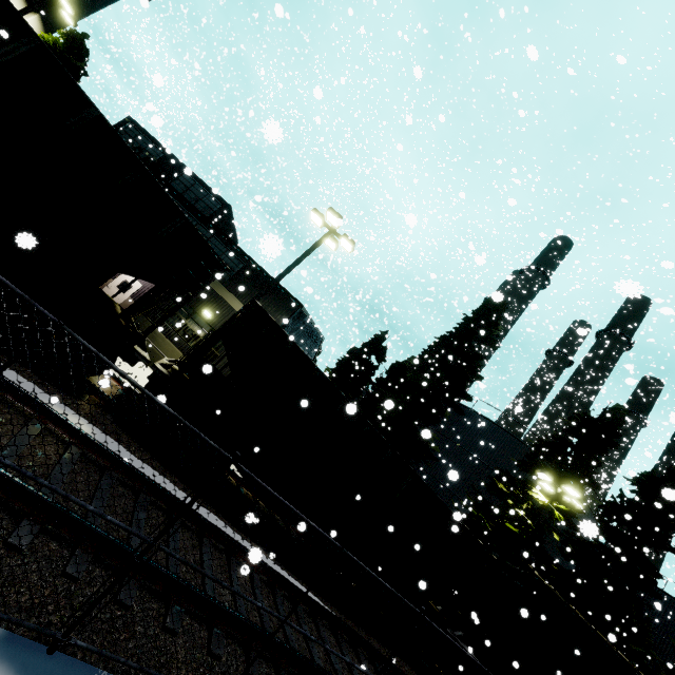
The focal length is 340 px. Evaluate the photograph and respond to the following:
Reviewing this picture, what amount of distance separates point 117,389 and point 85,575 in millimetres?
7101

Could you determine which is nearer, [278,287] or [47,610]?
[47,610]

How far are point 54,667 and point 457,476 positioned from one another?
17.6ft

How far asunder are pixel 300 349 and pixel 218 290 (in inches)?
428

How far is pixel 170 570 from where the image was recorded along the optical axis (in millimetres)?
4918

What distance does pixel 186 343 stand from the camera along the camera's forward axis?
17.4 m

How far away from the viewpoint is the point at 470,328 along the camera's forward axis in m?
24.3

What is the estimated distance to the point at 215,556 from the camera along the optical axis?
650 centimetres

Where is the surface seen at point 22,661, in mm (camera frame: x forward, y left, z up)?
(3023, 2820, -2905)

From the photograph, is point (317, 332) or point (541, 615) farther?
point (317, 332)

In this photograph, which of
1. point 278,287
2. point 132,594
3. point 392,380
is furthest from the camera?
point 392,380

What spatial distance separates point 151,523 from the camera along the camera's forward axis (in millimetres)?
5684

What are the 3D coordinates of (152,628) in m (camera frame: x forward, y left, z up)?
(3.99, 2.19, -3.44)

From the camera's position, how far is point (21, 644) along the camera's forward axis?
309 cm

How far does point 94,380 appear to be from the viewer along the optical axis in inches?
351

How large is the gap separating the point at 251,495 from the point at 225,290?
10810 millimetres

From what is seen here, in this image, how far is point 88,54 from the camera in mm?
18312

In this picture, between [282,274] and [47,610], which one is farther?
[282,274]

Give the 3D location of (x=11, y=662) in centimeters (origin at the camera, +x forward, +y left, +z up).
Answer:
(293, 284, -283)

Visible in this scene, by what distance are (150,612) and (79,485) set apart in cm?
212

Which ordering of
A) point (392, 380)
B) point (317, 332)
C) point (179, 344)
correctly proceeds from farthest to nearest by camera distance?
1. point (317, 332)
2. point (392, 380)
3. point (179, 344)

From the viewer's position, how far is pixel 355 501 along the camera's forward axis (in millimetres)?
10164

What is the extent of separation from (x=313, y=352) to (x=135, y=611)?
2873 centimetres
